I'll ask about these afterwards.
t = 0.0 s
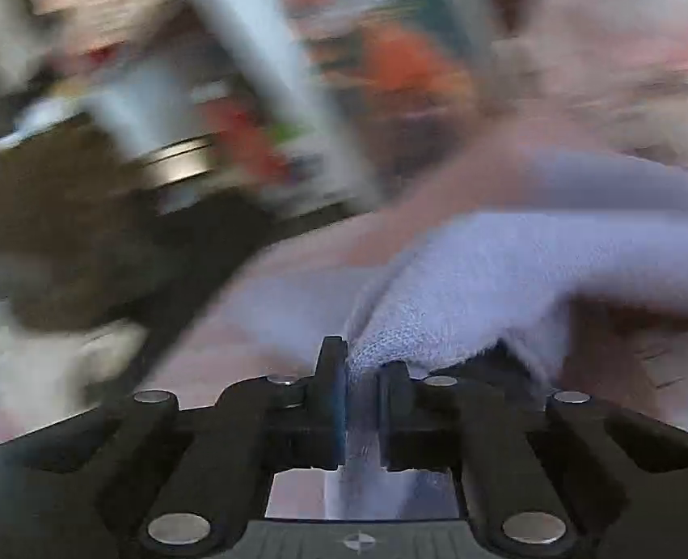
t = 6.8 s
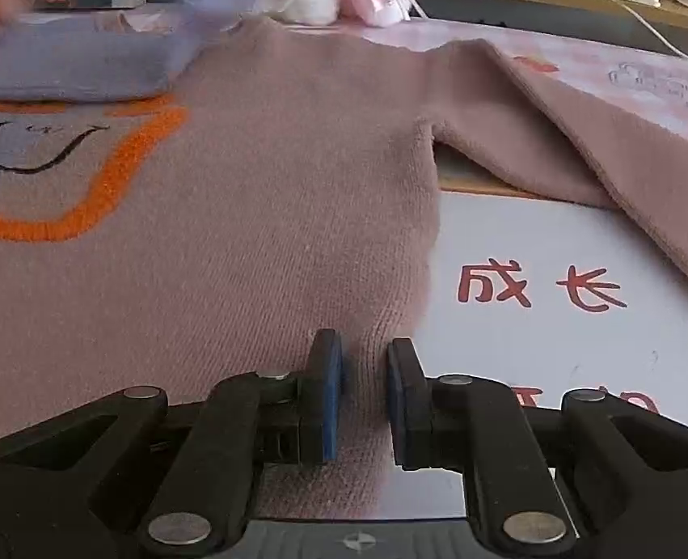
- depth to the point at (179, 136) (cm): 23
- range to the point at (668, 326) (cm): 19
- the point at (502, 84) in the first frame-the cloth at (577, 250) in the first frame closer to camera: cloth at (577, 250) in the first frame
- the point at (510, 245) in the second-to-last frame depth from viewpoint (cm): 15
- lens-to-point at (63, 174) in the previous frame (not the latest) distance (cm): 69
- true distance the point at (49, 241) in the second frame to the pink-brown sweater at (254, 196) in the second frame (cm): 7
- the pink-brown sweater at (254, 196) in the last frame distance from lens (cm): 20
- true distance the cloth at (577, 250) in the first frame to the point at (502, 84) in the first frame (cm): 29
